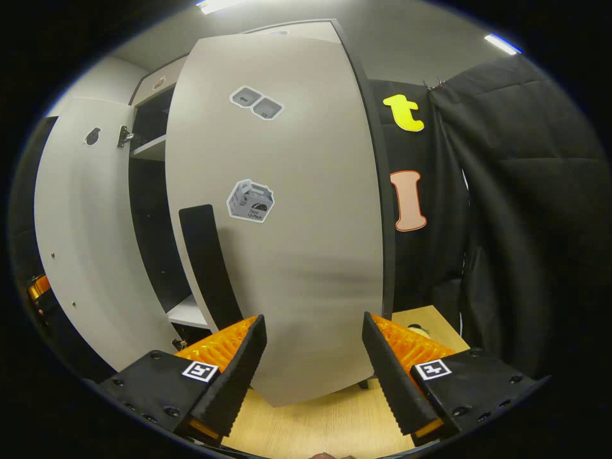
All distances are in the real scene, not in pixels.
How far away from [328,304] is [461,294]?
0.915 meters

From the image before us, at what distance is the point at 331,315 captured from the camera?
279 mm

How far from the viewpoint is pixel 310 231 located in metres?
0.253

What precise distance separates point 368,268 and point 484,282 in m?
0.837

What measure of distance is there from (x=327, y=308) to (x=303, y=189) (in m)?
0.192

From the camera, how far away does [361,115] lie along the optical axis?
0.757 ft

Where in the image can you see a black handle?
[211,268]

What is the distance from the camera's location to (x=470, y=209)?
28.71 inches

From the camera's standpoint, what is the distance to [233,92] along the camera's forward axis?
0.656ft

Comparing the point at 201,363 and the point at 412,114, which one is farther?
the point at 412,114

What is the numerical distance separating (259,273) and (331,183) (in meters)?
0.159

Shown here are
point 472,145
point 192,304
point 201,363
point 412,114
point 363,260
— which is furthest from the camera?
point 412,114

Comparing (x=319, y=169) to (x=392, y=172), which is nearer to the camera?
(x=319, y=169)

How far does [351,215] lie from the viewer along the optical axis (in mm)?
256

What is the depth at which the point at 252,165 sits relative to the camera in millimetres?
227

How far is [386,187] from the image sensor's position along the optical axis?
0.253m

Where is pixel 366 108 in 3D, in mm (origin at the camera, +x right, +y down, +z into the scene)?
(81, -193, 227)

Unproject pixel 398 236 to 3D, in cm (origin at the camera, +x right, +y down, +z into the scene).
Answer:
(41.1, 3.6, 84.3)
